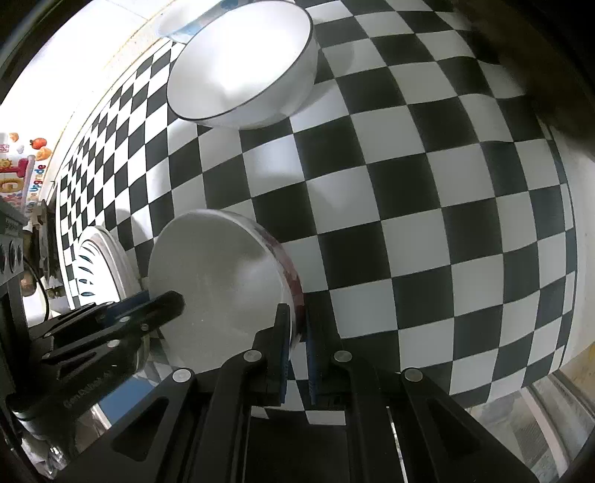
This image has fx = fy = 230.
**Question:** Where in the image do you see the black-and-white tablecloth, and how far from the camera (in cm)?
**Answer:** (409,222), 13.1 cm

